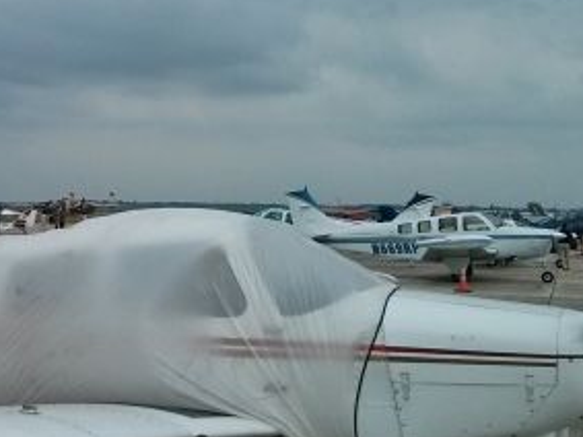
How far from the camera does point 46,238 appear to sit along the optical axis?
5466mm

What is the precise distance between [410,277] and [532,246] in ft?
13.0

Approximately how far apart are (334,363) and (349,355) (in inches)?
3.5

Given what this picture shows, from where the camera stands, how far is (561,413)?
5.05m

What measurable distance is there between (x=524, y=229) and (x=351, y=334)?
81.1 ft

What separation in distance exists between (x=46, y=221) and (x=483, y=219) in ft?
84.2

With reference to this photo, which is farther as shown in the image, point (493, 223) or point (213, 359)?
point (493, 223)

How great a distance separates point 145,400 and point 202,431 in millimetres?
526

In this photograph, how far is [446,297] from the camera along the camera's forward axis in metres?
5.59

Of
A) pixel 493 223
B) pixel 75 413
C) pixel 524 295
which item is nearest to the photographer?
pixel 75 413

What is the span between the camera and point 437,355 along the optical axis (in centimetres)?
506

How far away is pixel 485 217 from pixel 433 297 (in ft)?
77.8

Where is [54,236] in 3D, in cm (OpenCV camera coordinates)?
(-143, 11, 546)

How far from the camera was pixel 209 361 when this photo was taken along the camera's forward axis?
512 centimetres

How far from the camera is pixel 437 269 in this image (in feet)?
114

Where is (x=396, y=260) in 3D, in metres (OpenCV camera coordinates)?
(3.30, 1.35, 30.65)

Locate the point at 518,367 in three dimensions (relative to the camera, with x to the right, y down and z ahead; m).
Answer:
(1.15, 0.77, 5.03)

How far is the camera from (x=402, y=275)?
3192cm

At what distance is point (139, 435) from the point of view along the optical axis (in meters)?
4.54

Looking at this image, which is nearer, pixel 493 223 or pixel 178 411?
pixel 178 411

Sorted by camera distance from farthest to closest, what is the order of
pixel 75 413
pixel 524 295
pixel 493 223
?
pixel 493 223 > pixel 524 295 > pixel 75 413

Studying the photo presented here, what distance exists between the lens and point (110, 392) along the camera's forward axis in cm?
514

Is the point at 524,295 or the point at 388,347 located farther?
the point at 524,295
